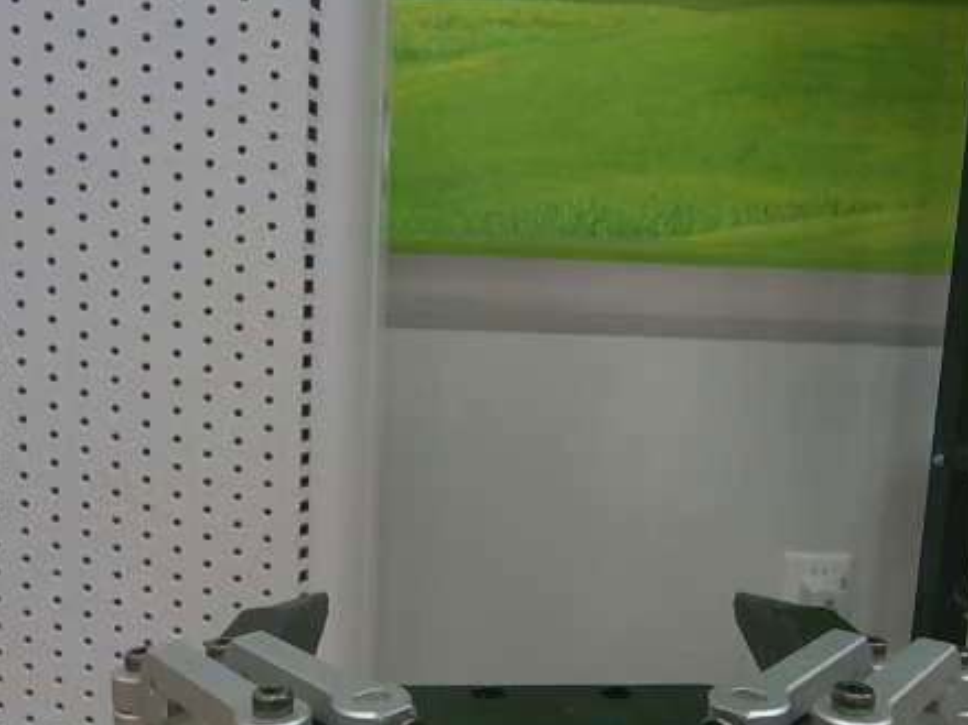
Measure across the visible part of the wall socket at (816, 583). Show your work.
Actual span ~ 8.2 cm
Endpoints: (786, 583), (852, 583)
Span in the image = 852 - 786 = 66 px
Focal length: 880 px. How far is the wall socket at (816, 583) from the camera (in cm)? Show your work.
Depth = focal length * actual span / span in the image = 880 * 8.2 / 66 = 109.3 cm
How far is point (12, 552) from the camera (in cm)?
48.9
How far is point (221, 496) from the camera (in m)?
0.492
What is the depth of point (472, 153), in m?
0.989
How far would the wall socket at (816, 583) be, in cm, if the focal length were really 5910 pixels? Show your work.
Depth = focal length * actual span / span in the image = 5910 * 8.2 / 66 = 734.3 cm
